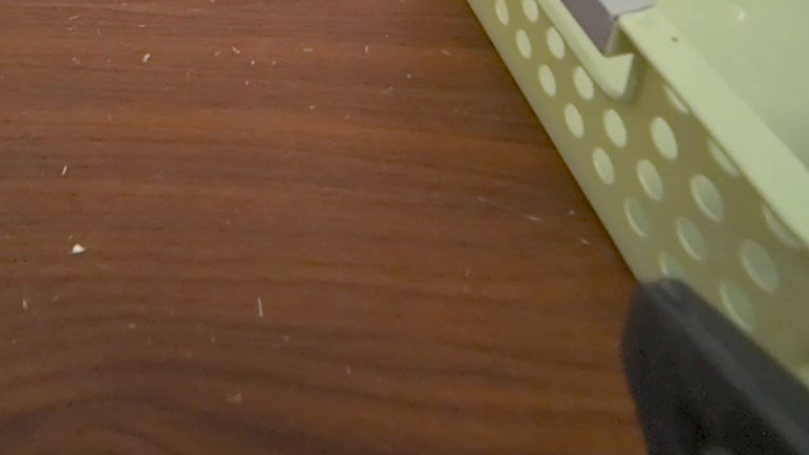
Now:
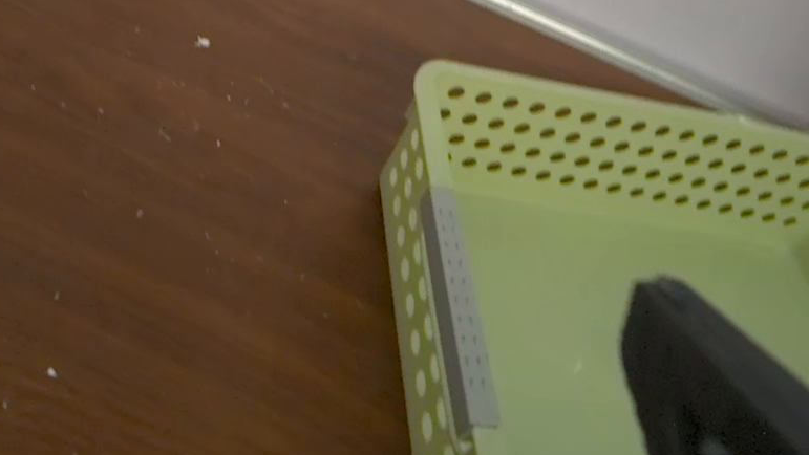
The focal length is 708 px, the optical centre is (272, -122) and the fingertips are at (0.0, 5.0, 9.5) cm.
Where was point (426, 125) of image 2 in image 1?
out of view
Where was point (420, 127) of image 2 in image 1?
out of view
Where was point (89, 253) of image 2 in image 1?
[95, 115]
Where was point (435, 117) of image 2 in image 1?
out of view
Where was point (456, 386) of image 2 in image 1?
out of view
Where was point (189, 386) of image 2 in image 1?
[260, 200]
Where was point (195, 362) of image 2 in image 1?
[260, 174]
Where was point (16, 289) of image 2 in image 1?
[11, 182]
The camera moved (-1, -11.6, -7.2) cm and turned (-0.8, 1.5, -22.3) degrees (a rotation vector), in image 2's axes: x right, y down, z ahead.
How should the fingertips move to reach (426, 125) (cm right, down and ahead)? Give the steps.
In image 1: out of view, so can't triangulate
Depth ≈ 33.2 cm
Right of the camera ≈ 7.2 cm
Down from the camera ≈ 10.8 cm
Offset = (right, down, depth) − fingertips = (7.2, 10.8, 33.2) − (0.0, 5.0, 9.5) = (7.2, 5.8, 23.7) cm
Between the fingers? no
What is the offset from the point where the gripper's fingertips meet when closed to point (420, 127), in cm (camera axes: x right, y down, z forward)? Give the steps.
In image 1: out of view, so can't triangulate
Depth ≈ 33.5 cm
Right of the camera ≈ 7.0 cm
Down from the camera ≈ 11.0 cm
Offset = (right, down, depth) − fingertips = (7.0, 11.0, 33.5) − (0.0, 5.0, 9.5) = (7.0, 6.0, 24.0) cm
Between the fingers? no
